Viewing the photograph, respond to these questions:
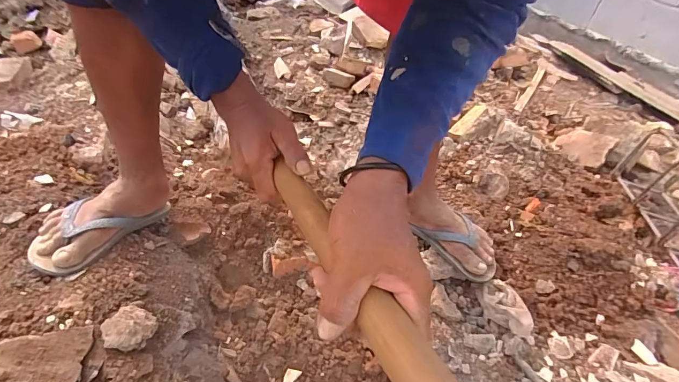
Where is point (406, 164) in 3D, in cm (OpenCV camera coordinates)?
(5.2, -2.0, 30.0)

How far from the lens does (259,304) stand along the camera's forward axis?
0.80 m

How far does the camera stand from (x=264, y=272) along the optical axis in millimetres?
832

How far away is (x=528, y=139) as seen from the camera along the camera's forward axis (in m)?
1.06

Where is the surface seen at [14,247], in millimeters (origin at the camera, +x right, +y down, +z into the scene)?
(-537, 94, 609)

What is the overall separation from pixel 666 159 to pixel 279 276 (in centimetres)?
127.1

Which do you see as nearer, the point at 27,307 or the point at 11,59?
the point at 27,307

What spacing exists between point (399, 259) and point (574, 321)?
665mm

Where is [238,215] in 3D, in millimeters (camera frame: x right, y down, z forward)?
(-227, 55, 845)

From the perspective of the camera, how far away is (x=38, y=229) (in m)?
0.64

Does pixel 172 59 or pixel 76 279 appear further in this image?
pixel 76 279

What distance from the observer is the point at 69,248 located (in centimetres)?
60.9

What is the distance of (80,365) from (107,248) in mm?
215

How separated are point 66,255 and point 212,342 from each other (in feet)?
0.95

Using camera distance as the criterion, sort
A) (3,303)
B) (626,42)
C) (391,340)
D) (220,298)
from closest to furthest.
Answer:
1. (391,340)
2. (3,303)
3. (220,298)
4. (626,42)

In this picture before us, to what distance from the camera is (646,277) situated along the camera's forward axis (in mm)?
776

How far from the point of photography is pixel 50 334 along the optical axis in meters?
0.50

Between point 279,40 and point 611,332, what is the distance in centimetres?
156.7

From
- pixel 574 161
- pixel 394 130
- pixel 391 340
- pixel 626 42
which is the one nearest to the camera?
pixel 391 340

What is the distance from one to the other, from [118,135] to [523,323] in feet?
2.54

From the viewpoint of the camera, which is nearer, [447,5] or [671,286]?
[447,5]

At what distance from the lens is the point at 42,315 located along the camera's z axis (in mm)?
523

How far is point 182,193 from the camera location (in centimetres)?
88.2
